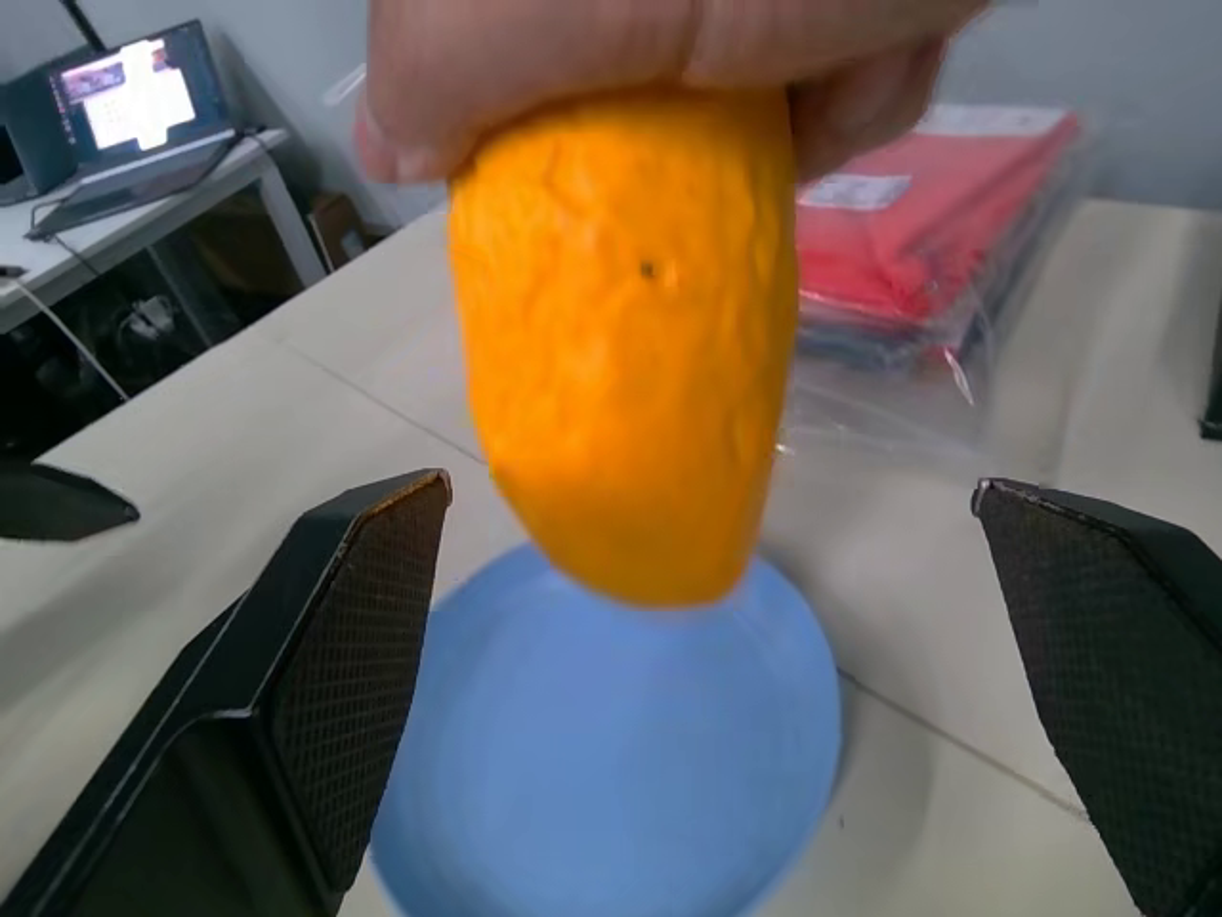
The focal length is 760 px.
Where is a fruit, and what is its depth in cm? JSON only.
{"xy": [631, 346], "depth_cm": 9.3}
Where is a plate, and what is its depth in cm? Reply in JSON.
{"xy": [611, 765], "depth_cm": 30.0}
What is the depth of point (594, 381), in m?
0.094
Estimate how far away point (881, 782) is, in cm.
26.8
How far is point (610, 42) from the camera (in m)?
0.082
